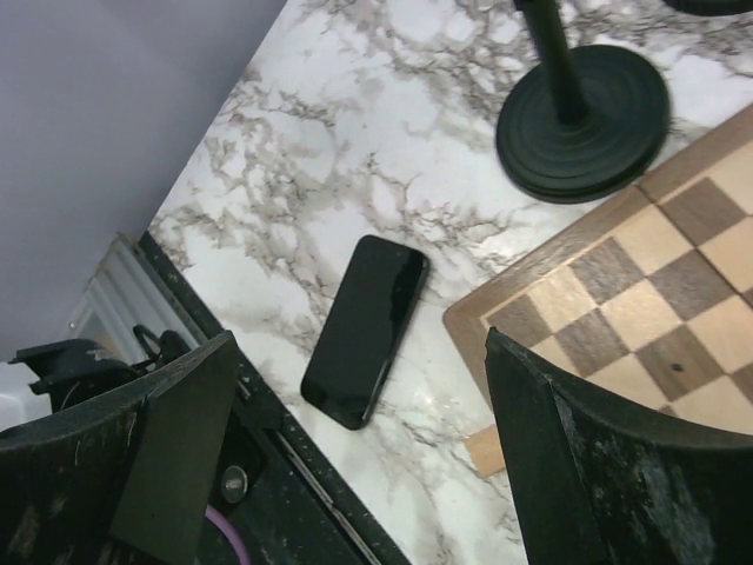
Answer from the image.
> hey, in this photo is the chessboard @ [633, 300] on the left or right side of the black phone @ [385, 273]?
Right.
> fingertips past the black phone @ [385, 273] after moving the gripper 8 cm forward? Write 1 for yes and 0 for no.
0
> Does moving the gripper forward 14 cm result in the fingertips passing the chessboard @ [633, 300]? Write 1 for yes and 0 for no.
1
